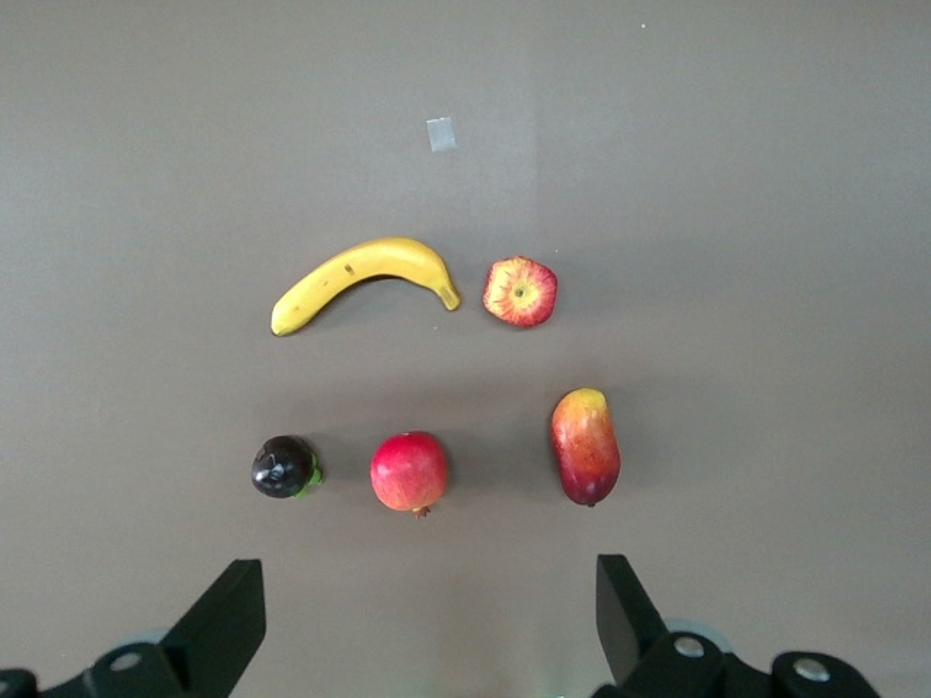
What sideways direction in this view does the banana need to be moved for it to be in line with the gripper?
Right
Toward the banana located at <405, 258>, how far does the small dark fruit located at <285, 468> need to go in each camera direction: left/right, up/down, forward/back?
124 millimeters right; 207 millimeters up; 30 millimeters back
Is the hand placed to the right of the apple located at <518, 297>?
No
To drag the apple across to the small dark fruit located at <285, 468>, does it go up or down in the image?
Down
